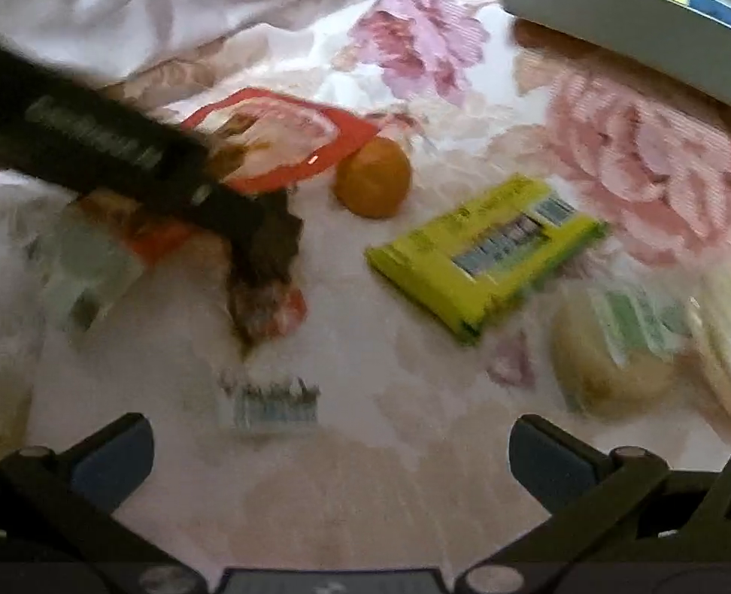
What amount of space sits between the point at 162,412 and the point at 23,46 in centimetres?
21.3

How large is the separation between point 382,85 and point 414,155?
0.194ft

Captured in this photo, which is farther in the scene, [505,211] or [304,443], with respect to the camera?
[505,211]

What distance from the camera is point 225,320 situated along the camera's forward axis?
194 mm

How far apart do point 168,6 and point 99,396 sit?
235 mm

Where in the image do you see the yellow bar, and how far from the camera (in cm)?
(487, 256), 21.6 cm

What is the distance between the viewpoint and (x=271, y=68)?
354 millimetres

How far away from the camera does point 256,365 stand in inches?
7.30

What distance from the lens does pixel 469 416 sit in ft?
0.598

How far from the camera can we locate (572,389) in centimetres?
18.3

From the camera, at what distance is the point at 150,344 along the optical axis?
0.183m

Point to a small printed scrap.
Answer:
(271,402)

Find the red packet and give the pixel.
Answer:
(288, 135)

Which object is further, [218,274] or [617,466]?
[218,274]

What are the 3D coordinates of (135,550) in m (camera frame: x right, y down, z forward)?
(-0.028, 0.032, 0.061)

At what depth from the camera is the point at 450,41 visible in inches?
12.40

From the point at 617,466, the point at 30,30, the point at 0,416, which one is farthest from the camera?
the point at 30,30

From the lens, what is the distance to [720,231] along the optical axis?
9.21 inches

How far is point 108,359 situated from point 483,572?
15.6cm

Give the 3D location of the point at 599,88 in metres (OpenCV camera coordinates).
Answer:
(0.126, -0.110, 0.265)
